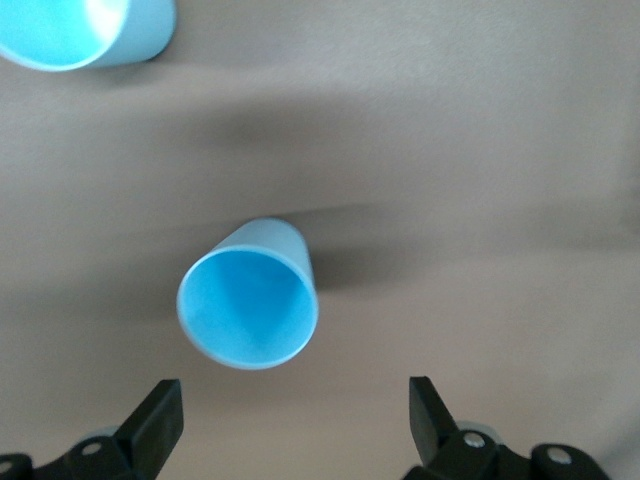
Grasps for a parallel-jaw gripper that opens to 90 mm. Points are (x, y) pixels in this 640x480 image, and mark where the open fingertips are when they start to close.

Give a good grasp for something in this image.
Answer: [[183, 263], [322, 314]]

